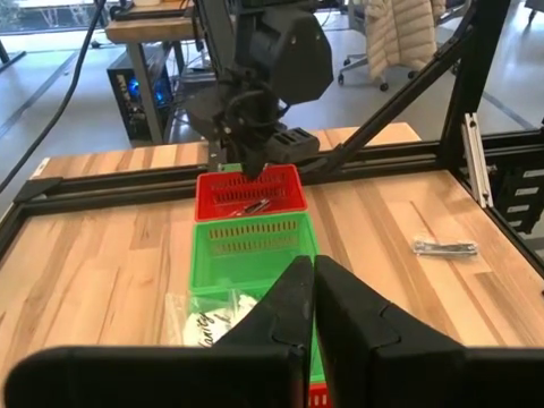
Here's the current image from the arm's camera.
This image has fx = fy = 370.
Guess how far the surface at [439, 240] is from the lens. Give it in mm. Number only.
511
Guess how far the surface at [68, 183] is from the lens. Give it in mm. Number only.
645
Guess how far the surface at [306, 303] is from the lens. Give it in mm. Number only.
73
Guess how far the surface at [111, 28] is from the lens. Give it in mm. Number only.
1625
